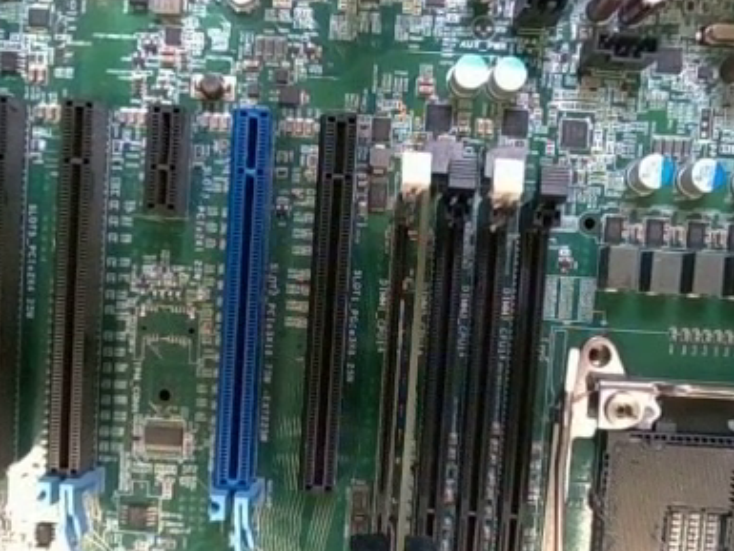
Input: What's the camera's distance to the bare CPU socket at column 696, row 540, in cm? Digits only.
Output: 18.5
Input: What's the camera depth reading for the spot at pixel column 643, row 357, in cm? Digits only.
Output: 18.6
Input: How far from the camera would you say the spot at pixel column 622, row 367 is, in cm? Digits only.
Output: 18.6
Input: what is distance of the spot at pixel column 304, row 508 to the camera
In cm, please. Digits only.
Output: 18.2
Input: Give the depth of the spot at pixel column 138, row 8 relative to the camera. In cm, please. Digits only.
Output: 18.4
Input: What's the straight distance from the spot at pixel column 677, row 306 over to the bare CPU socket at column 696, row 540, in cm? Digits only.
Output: 5.9
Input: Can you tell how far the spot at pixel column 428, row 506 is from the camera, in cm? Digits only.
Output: 18.1
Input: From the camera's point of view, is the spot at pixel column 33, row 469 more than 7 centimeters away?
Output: yes
